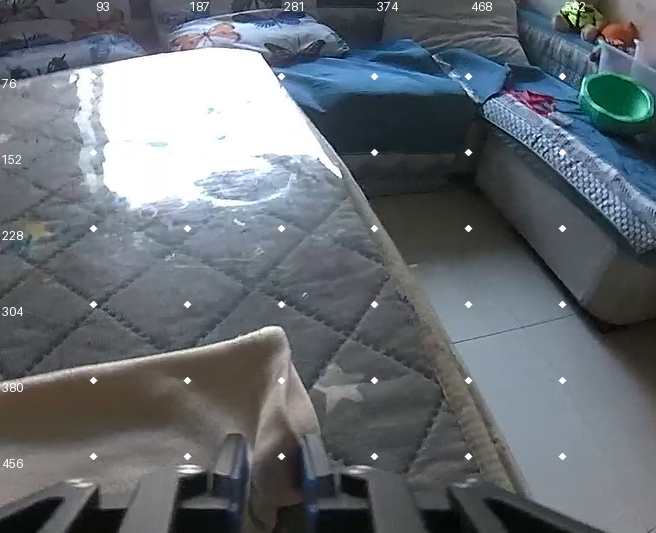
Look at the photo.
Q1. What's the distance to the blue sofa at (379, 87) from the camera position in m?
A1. Roughly 1.40 m from the viewpoint.

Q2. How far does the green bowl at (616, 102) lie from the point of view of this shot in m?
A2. Depth: 1.39 m.

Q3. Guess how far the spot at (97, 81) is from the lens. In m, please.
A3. Around 0.46 m.

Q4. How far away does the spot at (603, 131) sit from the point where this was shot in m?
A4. The camera is 1.36 m from the spot at (603, 131).

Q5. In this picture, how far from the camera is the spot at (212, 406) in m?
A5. About 0.15 m from the camera.

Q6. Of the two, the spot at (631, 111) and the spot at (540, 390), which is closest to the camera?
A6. That would be the spot at (540, 390).

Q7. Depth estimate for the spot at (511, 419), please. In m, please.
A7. Looks like 1.00 m.

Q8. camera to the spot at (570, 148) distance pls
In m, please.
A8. Its depth is about 1.25 m.

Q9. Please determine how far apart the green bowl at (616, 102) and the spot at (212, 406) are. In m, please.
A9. Somewhere around 1.70 m.

